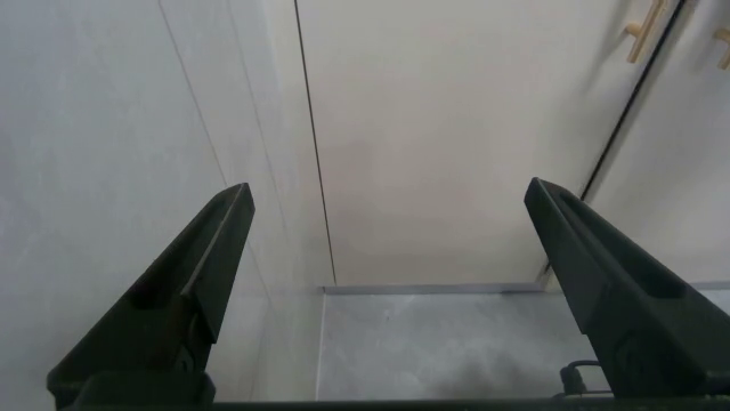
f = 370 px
Question: Is the spot at (354, 144) in front of the spot at (532, 257), as seen from the camera? Write 1 for yes and 0 for no.
Answer: 1

Question: Roughly how far is the spot at (354, 144) from the spot at (532, 257) in the actual scene in cm?
Answer: 41.2 cm

Question: Find the distance between the spot at (176, 168) and the camera. Measure in cm.
Answer: 20.0 cm

Question: Is the spot at (472, 311) nearer to the camera than the spot at (326, 260), or the other way round?
Answer: the spot at (326, 260)

Question: Say the depth of the spot at (429, 21). Measure in cm.
Answer: 38.5 cm

Question: From the camera, how far is the spot at (446, 228) in cm?
Answer: 62.2 cm

Question: Let me check the distance from the spot at (472, 311) to the spot at (176, 168). Measure in cm.
Answer: 74.4 cm

